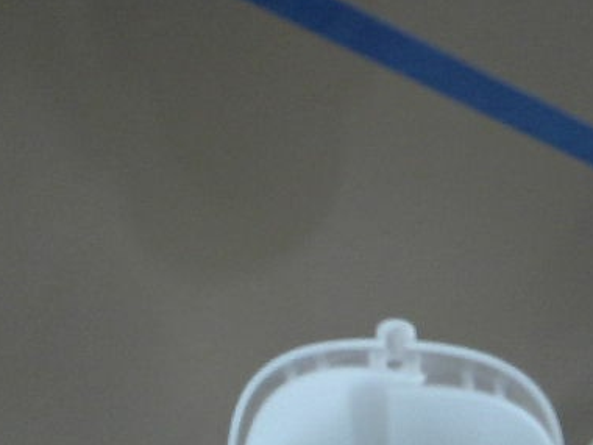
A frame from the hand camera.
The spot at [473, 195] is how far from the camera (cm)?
22.1 cm
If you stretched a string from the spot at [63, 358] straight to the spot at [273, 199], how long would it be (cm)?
8.8 cm
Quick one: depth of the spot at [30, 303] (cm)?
22.9 cm
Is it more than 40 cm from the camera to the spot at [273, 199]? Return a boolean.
false
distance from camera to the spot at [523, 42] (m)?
0.198 m
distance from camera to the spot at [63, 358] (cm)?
23.9 cm
